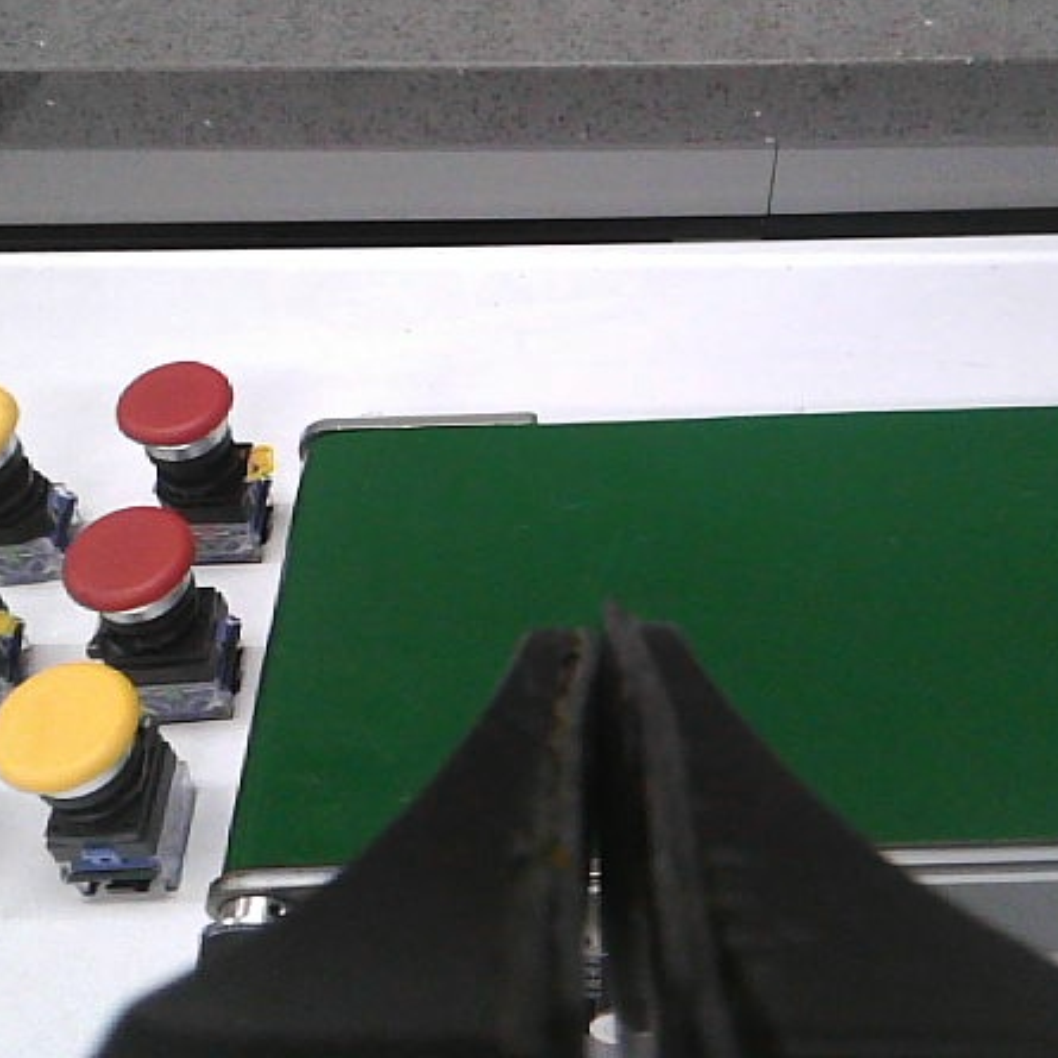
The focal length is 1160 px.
depth at the red button @ <174, 402>:
0.392 m
width (the red button @ <174, 402>):
0.037 m
the green conveyor belt distance from lens:
0.332 m
